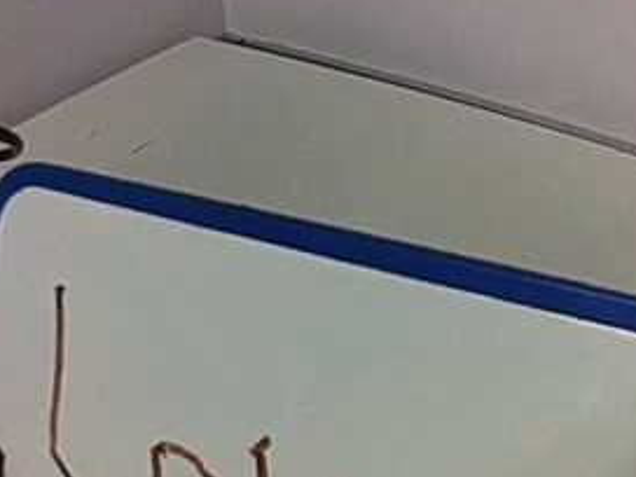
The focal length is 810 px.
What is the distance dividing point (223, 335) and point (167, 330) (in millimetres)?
15

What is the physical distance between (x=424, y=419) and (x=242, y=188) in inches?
17.59

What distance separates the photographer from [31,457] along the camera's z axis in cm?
19.6

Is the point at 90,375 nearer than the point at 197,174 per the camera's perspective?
Yes

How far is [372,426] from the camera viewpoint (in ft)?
0.48

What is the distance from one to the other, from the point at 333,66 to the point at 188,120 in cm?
19.5

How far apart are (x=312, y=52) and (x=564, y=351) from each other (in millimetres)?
733

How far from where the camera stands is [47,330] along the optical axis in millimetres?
190

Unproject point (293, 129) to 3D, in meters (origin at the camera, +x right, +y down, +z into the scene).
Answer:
(-0.020, -0.087, 0.644)

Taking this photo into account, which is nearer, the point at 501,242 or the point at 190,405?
the point at 190,405

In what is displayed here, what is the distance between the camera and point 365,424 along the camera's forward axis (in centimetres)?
14.8

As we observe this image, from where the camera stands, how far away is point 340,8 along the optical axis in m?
0.77

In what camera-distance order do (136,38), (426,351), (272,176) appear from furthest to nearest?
(136,38) > (272,176) > (426,351)

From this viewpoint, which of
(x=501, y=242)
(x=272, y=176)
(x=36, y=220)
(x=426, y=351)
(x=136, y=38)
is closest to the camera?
(x=426, y=351)

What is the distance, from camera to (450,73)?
71.1 cm

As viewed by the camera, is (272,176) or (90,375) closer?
(90,375)

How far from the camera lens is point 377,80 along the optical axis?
70.9cm

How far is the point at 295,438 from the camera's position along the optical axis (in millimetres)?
156

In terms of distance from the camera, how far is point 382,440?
0.481 ft

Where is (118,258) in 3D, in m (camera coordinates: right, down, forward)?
(-0.045, 0.004, 0.177)

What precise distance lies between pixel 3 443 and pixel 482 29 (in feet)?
1.84

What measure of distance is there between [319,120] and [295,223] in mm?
508

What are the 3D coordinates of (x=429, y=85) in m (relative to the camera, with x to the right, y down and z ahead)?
(0.102, -0.143, 0.738)
